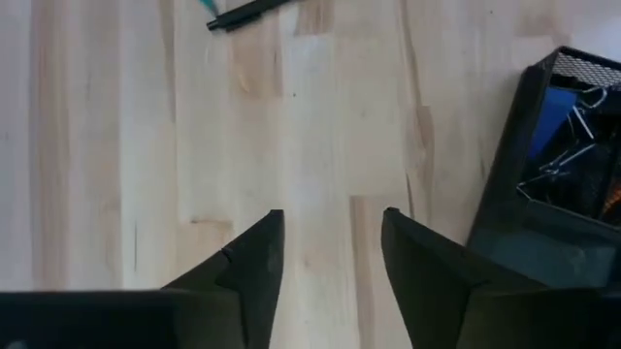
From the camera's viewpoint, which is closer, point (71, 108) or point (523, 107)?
point (523, 107)

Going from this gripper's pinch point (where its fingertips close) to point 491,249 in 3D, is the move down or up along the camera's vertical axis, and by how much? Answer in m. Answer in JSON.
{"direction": "down", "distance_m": 0.035}

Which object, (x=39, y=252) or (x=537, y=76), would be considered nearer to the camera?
(x=537, y=76)

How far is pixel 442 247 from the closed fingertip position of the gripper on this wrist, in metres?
0.04

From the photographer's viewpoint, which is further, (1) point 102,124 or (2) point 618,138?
(1) point 102,124

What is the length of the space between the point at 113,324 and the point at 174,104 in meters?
0.25

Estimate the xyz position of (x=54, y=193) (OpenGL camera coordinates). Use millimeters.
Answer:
(-207, -16, -256)

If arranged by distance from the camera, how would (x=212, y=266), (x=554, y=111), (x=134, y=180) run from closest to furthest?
(x=212, y=266) → (x=554, y=111) → (x=134, y=180)

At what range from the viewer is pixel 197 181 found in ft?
0.82

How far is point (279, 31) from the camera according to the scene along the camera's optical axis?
10.06 inches

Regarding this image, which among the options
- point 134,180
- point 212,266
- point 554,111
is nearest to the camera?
point 212,266

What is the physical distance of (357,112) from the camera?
0.25m

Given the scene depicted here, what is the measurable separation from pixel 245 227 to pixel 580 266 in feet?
0.80

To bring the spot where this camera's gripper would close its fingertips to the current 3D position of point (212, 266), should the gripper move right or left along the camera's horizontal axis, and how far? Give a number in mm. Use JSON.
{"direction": "left", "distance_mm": 31}

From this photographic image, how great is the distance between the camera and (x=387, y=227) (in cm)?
9.8

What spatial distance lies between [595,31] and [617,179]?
12.1 centimetres

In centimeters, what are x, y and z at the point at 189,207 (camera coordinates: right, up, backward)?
(-9.3, -2.7, -24.8)

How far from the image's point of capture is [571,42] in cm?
24.2

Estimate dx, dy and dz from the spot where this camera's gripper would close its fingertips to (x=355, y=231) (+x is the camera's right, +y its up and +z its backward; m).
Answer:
(0.025, -0.025, -0.131)

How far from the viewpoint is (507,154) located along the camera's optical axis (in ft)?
0.73

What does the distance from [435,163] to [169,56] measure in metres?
0.23

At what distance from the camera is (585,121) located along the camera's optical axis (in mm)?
214

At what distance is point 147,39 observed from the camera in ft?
0.86

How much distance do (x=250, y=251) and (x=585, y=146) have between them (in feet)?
0.82

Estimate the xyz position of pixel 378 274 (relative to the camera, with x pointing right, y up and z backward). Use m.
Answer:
(0.053, -0.076, -0.236)

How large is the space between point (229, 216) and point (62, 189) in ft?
0.46

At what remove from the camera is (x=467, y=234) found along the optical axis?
0.773 ft
